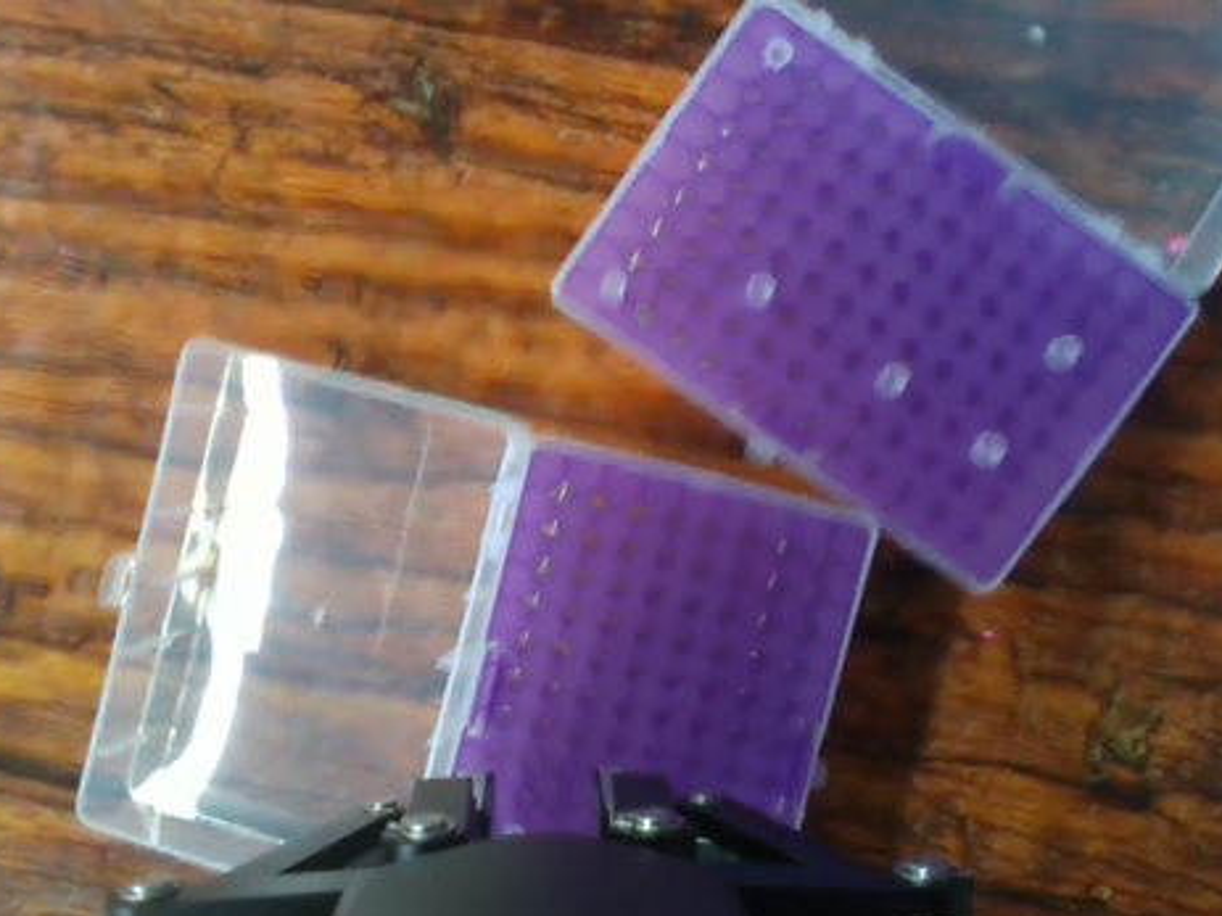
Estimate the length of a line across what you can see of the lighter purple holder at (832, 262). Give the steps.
True size: about 12.1 cm
Edge pixels: (655, 136), (1095, 450)
Apparent size = sqrt((1095 - 655)^2 + (450 - 136)^2) = 541 px
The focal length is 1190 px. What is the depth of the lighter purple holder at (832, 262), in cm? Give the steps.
Depth = focal length * true size / apparent size = 1190 * 12.1 / 541 = 26.6 cm
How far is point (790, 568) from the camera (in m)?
0.27
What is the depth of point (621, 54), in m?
0.31
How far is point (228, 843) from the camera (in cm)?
31.7
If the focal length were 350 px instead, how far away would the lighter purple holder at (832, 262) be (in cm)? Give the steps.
Depth = focal length * true size / apparent size = 350 * 12.1 / 541 = 7.8 cm
